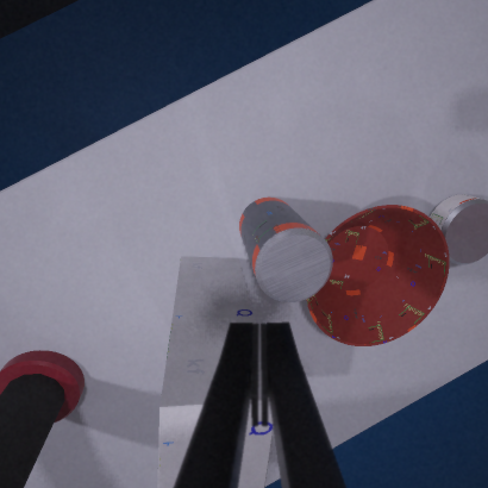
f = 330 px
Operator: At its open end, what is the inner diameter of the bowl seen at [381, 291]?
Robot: 16.4cm.
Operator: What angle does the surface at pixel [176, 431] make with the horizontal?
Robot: 0 deg.
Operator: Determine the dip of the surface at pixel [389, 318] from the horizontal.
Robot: 57 deg.
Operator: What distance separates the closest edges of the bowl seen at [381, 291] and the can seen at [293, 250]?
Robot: 0.8cm.
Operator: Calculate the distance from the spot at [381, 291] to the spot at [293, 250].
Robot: 21.4cm.
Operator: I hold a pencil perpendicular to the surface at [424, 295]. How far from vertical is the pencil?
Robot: 57 deg.
